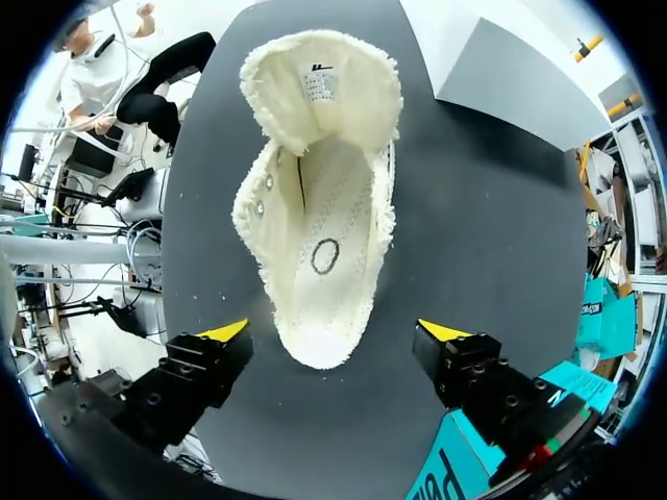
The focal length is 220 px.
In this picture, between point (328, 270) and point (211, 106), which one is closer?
point (328, 270)

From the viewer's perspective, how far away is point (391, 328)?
201mm

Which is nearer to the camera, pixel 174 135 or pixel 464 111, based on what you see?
pixel 464 111

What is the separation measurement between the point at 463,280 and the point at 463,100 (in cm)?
22.3

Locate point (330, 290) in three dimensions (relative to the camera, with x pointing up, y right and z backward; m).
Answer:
(-0.037, -0.004, -0.193)

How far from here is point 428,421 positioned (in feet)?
0.64

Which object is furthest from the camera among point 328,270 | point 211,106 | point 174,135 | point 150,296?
point 174,135

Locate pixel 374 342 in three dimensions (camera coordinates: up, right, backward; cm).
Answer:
(-9.3, 3.9, -20.2)

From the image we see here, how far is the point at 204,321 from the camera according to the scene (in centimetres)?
20.9

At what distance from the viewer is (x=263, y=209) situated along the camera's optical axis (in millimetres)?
124

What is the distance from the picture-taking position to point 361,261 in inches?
7.64

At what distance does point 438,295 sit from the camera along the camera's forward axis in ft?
0.66

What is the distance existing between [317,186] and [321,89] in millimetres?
97

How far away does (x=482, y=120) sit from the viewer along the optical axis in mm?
204

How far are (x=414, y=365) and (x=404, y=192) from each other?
0.18m

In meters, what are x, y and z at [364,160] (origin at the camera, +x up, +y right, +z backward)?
(0.083, 0.028, -0.197)

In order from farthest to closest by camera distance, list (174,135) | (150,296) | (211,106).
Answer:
1. (174,135)
2. (150,296)
3. (211,106)

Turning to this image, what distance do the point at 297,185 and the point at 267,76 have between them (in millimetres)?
110

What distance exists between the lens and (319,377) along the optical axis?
0.662 ft

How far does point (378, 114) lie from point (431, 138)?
15.2 centimetres

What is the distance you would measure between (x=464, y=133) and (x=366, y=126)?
0.18 meters

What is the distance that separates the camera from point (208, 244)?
0.21 metres
